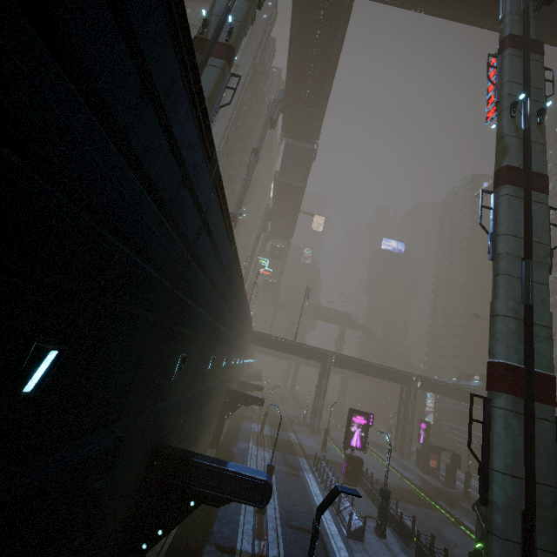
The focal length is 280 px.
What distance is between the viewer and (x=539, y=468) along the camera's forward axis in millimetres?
9328

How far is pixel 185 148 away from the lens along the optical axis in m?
5.19

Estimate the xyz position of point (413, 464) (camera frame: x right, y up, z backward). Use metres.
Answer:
(18.89, -25.94, -38.88)

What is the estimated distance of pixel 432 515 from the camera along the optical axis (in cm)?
2536

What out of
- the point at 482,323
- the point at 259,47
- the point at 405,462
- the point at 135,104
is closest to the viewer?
the point at 135,104

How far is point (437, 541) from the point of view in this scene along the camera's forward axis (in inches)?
812

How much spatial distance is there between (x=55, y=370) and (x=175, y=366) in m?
5.45

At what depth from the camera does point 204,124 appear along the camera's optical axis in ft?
22.8

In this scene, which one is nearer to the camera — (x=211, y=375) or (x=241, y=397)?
(x=211, y=375)

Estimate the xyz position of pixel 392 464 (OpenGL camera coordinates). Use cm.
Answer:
(1531, -2485, -3725)

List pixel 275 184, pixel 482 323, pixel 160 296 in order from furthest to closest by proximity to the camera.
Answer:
1. pixel 482 323
2. pixel 275 184
3. pixel 160 296

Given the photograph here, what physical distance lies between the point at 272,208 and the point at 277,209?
6.75ft

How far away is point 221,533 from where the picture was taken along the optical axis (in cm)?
1316

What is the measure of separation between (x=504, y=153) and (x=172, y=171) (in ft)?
50.9

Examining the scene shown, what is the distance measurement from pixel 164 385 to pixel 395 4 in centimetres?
3680

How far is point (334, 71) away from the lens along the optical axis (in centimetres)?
3312

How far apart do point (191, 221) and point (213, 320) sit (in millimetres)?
7293

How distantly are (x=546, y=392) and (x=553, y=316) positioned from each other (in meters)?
59.9

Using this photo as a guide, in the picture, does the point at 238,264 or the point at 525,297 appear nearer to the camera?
the point at 525,297

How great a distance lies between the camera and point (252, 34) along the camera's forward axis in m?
41.4

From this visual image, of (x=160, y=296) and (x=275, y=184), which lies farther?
(x=275, y=184)

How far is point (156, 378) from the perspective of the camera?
7.43 metres

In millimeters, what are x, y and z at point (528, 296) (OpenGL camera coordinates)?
(9890, -705, -11008)
